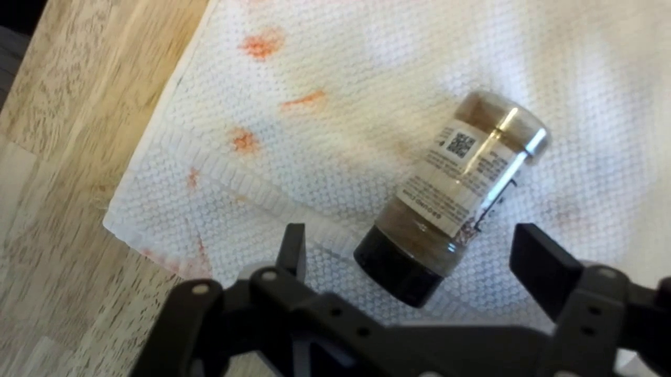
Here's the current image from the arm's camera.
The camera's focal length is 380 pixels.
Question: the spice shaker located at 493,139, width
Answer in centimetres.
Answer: About 4.1 centimetres

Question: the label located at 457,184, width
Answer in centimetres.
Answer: About 3.9 centimetres

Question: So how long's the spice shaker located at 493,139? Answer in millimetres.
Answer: About 103 millimetres

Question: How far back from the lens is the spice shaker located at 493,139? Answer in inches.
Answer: About 6.7 inches

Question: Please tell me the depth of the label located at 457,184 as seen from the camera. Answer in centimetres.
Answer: About 17.1 centimetres

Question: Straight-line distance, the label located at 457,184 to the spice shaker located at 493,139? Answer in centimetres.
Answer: About 2.5 centimetres

